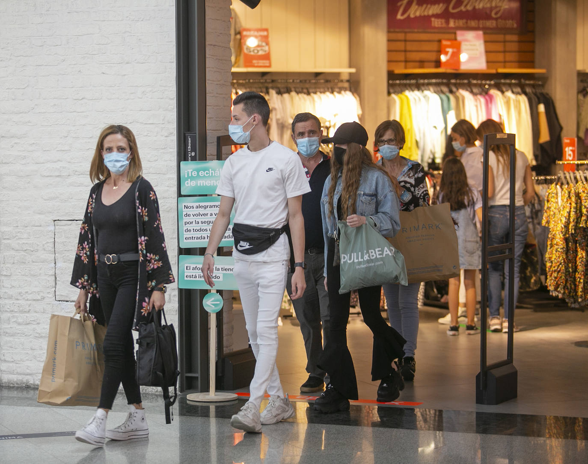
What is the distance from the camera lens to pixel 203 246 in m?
8.98

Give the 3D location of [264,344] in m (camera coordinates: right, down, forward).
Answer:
(-0.14, 0.53, 7.65)

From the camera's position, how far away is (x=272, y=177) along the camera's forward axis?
7633 millimetres

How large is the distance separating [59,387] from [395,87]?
12053mm

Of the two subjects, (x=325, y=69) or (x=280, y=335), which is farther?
(x=325, y=69)

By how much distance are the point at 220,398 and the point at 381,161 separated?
1953mm

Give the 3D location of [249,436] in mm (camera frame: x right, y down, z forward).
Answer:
(-209, 956, 7590)

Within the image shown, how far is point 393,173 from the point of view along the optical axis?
991 centimetres

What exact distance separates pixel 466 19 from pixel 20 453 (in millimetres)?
13590

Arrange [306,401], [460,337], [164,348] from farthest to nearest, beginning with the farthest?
[460,337], [306,401], [164,348]

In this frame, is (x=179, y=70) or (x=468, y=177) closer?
(x=179, y=70)

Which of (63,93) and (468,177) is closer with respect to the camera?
(63,93)

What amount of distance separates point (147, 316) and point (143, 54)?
259 cm

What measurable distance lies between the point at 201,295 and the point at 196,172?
0.87 m

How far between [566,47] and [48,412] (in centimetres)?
1223

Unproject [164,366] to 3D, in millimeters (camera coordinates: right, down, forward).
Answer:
(-582, 606, 7297)

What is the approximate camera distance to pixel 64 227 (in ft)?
32.2

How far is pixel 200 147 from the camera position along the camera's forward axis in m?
9.32

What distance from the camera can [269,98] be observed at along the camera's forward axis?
58.9ft

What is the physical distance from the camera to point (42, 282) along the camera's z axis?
9937 millimetres

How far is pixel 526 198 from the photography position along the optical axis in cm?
1361

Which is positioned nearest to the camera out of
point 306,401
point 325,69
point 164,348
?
point 164,348

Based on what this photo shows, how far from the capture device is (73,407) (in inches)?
352
